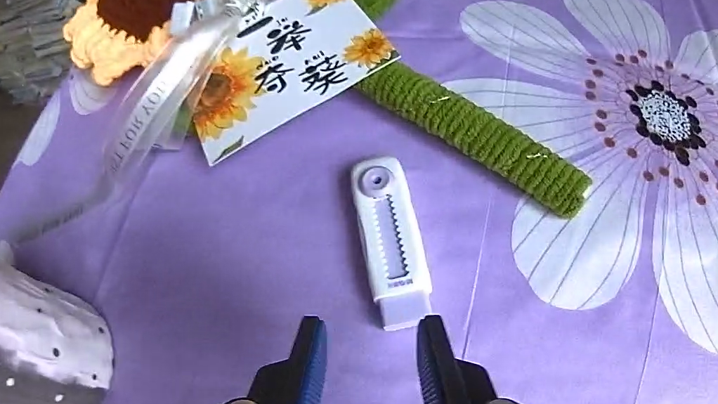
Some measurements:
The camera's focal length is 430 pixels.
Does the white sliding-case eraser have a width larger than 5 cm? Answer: no
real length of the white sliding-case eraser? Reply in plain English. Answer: About 7.5 cm, I think.
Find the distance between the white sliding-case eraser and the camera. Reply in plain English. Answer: Looks like 16.8 cm.
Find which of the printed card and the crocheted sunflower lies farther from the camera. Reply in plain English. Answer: That's the crocheted sunflower.
